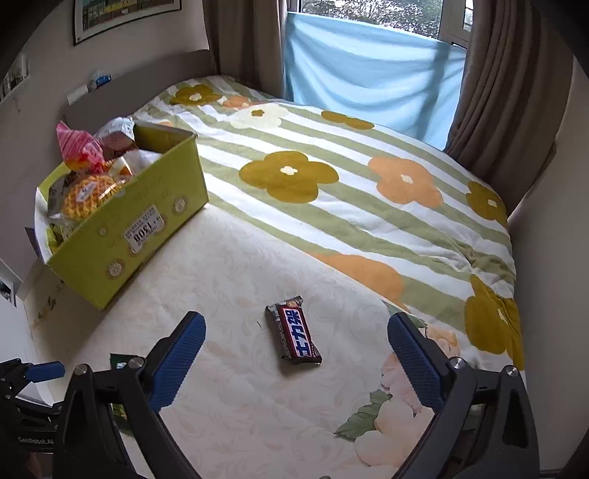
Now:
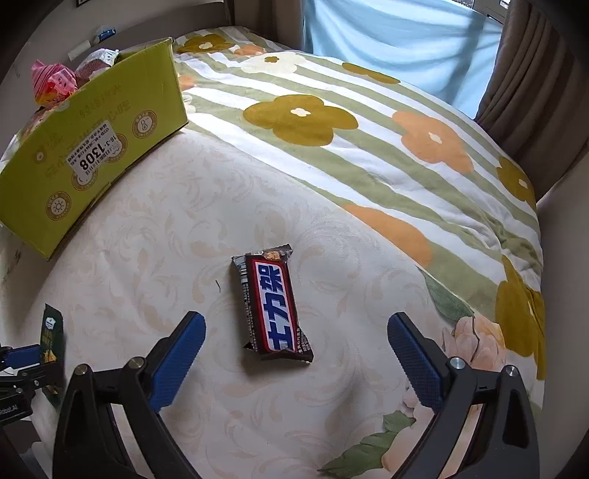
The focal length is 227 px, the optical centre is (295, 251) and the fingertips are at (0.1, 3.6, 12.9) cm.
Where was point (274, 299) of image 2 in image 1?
[297, 328]
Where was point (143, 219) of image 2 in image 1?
[193, 281]
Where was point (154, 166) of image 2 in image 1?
[190, 238]
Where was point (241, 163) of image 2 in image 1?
[259, 239]
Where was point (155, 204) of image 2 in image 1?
[200, 271]
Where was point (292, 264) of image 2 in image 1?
[304, 307]
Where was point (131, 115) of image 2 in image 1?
[171, 199]
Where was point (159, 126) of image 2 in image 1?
[190, 206]
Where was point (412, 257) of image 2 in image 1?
[381, 293]
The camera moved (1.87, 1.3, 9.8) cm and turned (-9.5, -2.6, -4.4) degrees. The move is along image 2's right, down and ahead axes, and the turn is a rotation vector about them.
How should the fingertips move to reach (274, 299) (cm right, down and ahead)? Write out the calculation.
Same point in image 1: (297, 328)
Lens distortion: small
Without the rotation = (297, 328) rotated by (9.5, 2.6, 4.4) degrees = (303, 288)
Disparity in x = 303 − 274 = 29 px
Pixels from centre = 303 − 295 = 8 px
Depth = (focal length × move right − pixels from centre × move ahead) ÷ disparity = (227 × 1.87 − 8 × 9.8) ÷ 29 = (424.49 − 78.4) ÷ 29 = 346.09 ÷ 29 = 11.9 cm
Right of the camera = (x − centre x) × depth ÷ focal length = (274 − 295) × 11.9 ÷ 227 = -1.1 cm
Down from the camera = (y − centre y) × depth ÷ focal length = (299 − 251) × 11.9 ÷ 227 = 2.5 cm
Offset = (right, down, depth) − fingertips = (-1.1, 2.5, 11.9) − (0.1, 3.6, 12.9) = (-1.2, -1.1, -1.0) cm
Between the fingers? maybe
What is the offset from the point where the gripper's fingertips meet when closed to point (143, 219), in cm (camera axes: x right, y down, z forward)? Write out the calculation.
Same point in image 1: (193, 281)
Lens distortion: too large to triangulate
Estimated depth ≈ 16.2 cm
Right of the camera ≈ -13.1 cm
Down from the camera ≈ -2.8 cm
Offset = (right, down, depth) − fingertips = (-13.1, -2.8, 16.2) − (0.1, 3.6, 12.9) = (-13.2, -6.4, 3.3) cm
Between the fingers? no
